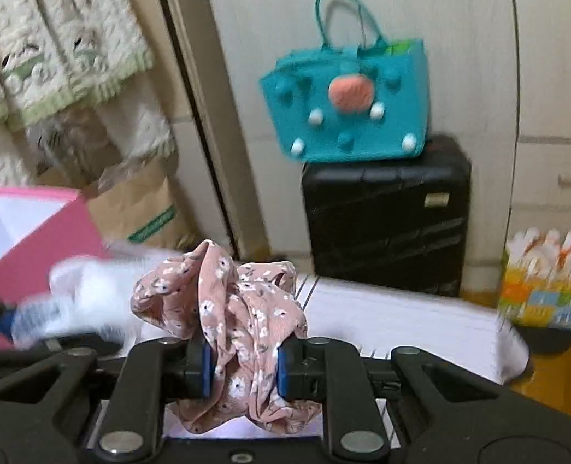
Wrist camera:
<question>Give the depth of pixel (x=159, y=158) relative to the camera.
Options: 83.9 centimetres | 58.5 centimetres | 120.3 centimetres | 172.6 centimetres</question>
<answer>120.3 centimetres</answer>
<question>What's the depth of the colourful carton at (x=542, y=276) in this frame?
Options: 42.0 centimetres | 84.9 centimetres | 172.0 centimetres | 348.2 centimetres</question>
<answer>84.9 centimetres</answer>
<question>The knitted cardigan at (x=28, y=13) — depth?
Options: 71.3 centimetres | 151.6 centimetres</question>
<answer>71.3 centimetres</answer>
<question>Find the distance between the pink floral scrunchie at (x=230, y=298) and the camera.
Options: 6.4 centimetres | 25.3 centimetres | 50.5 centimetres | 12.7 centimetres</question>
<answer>12.7 centimetres</answer>
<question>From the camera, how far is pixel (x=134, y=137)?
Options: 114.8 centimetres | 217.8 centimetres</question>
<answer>114.8 centimetres</answer>
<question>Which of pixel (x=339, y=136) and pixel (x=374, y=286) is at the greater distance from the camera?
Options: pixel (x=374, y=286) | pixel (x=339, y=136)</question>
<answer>pixel (x=374, y=286)</answer>
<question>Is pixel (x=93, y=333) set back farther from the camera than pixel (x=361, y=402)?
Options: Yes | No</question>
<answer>Yes</answer>
